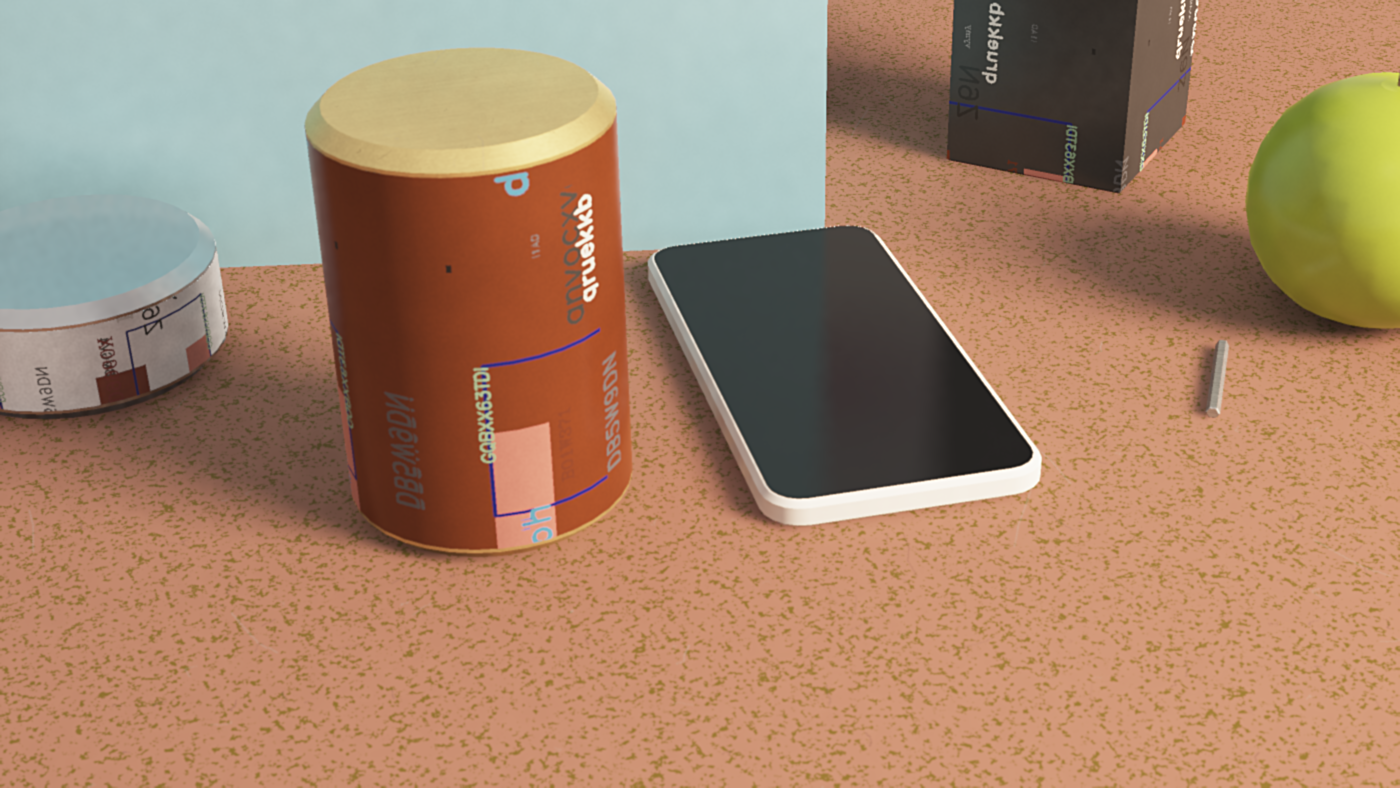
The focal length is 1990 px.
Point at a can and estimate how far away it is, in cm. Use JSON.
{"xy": [475, 295], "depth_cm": 45.8}
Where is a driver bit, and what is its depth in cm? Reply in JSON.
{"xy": [1217, 379], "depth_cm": 56.2}
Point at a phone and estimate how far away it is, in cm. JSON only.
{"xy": [836, 378], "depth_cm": 55.7}
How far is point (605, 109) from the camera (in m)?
0.469
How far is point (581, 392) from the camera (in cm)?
48.3
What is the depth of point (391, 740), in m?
0.438
